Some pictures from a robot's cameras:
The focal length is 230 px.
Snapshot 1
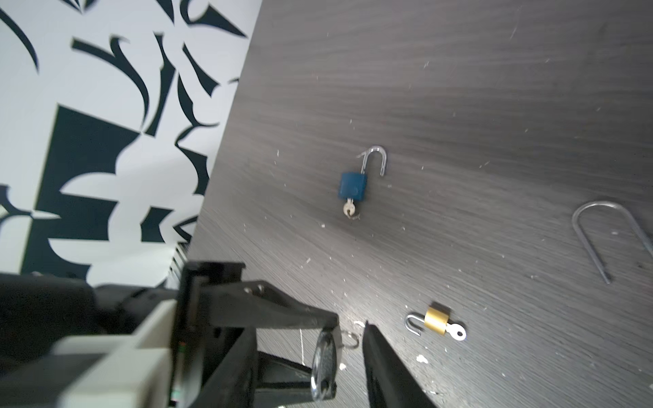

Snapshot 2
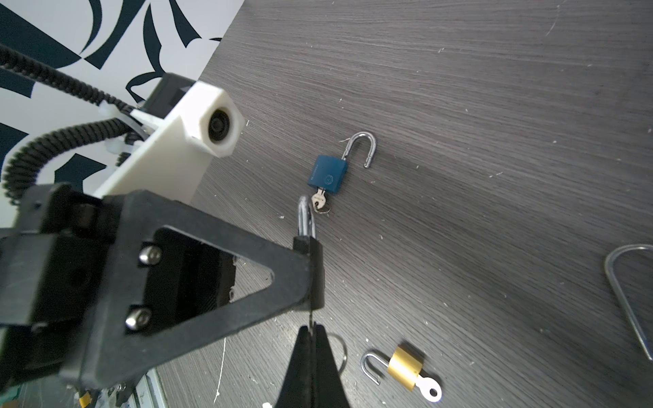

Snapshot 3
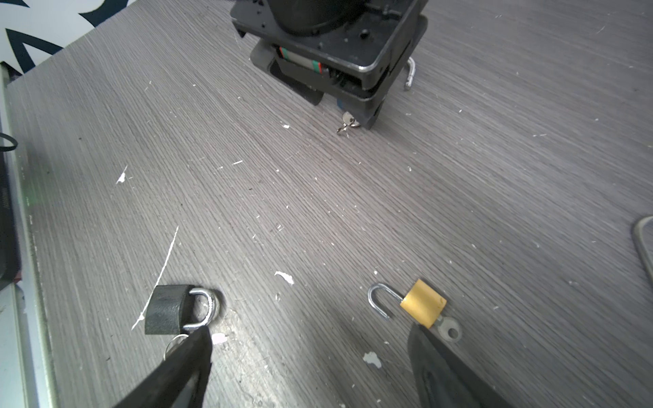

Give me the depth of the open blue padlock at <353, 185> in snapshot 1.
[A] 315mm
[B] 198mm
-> [A]
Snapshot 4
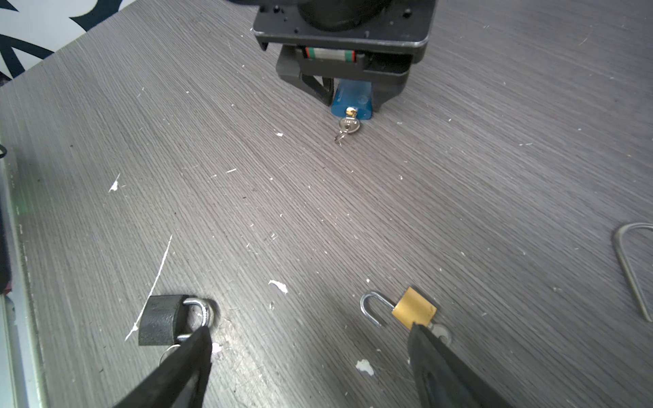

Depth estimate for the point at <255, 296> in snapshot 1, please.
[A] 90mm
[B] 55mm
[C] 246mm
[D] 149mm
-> [D]
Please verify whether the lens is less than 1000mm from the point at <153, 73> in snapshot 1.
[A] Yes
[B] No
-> [A]
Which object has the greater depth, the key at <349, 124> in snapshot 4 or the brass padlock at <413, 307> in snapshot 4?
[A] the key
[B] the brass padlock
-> [A]
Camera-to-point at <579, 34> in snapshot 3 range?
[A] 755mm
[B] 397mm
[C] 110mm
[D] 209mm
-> [D]
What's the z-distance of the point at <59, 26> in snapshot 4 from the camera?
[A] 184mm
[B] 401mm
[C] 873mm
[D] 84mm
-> [B]
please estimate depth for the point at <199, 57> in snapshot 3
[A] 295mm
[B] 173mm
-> [A]
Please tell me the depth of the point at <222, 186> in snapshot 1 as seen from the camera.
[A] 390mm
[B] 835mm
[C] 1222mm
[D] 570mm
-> [D]
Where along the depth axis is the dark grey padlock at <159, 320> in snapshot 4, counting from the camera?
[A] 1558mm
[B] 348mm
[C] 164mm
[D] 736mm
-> [C]
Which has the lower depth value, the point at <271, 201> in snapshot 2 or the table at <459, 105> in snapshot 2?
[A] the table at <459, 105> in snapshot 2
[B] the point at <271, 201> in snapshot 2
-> [A]
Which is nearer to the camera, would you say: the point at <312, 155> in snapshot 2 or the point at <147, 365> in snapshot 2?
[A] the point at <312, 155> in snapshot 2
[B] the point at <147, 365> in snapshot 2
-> [B]
